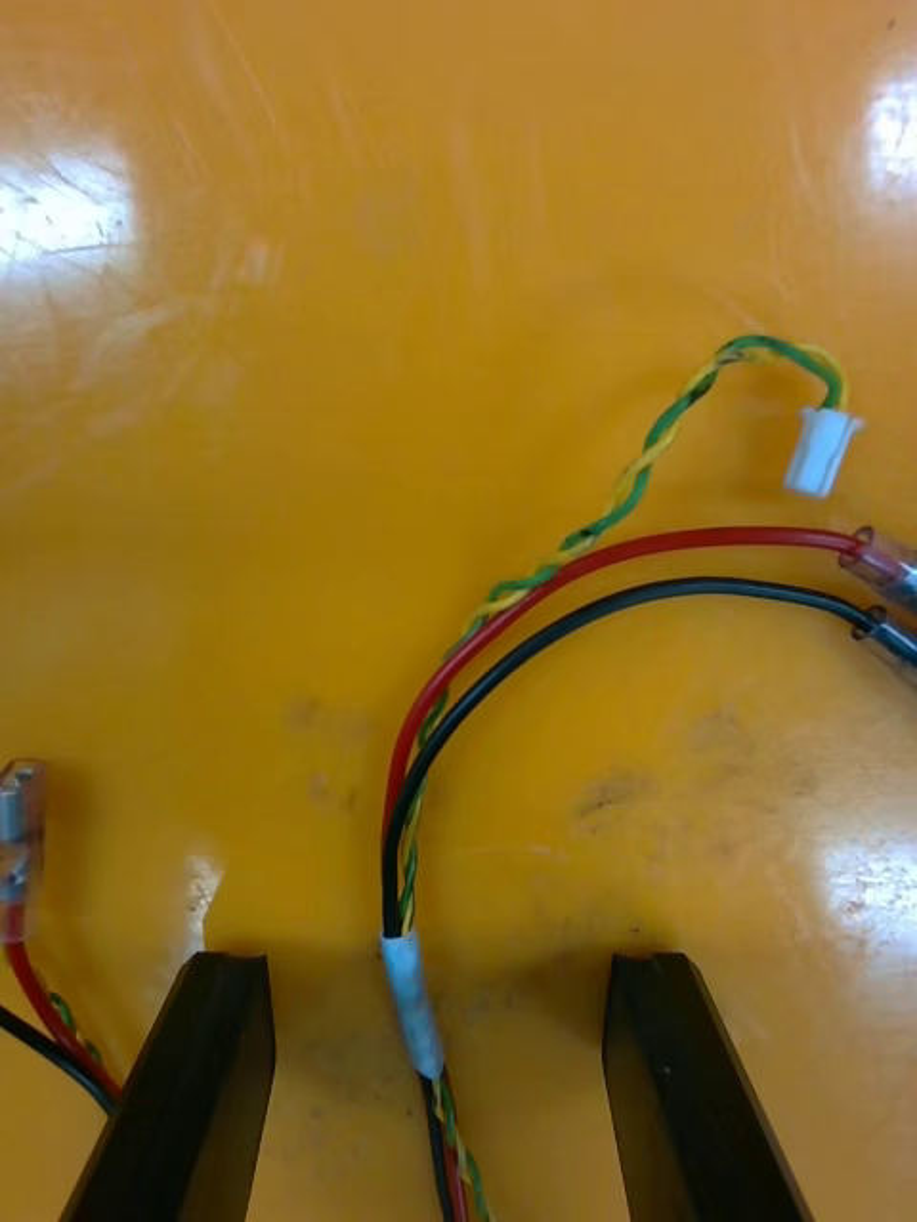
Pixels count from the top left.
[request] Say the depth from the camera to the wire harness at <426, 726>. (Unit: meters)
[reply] 0.091
